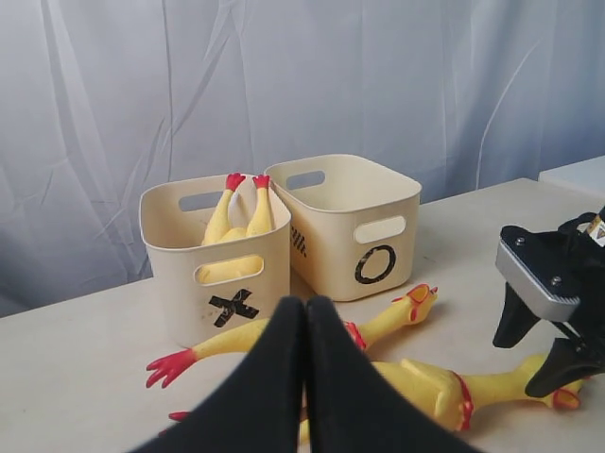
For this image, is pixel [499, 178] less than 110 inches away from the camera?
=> yes
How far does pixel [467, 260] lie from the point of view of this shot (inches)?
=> 29.3 inches
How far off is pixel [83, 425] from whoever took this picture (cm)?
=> 46.9 centimetres
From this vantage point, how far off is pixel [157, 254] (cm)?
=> 51.3 centimetres
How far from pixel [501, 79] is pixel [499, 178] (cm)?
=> 25.8 centimetres
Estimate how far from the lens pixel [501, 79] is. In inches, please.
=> 42.4 inches
